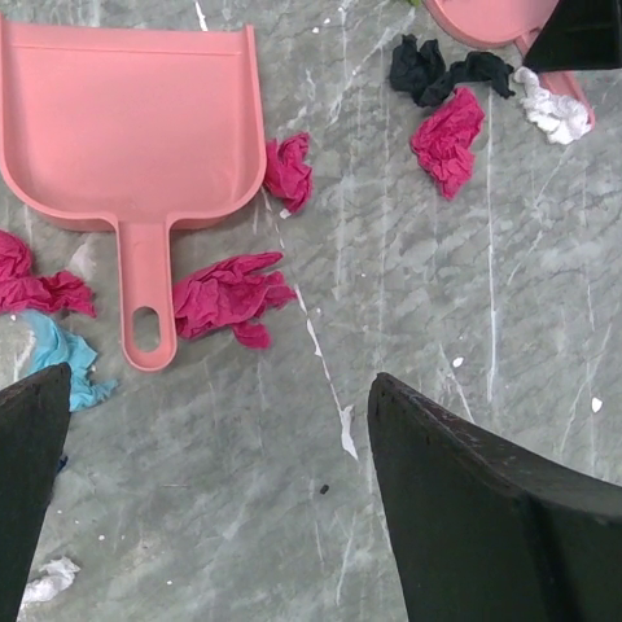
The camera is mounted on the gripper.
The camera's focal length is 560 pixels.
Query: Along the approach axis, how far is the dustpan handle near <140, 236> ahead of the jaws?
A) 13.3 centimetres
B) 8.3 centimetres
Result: A) 13.3 centimetres
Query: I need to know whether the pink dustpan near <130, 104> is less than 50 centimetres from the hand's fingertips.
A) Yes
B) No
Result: A) Yes
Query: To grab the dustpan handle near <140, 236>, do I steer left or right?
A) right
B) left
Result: B) left
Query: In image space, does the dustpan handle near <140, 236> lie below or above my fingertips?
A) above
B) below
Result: A) above
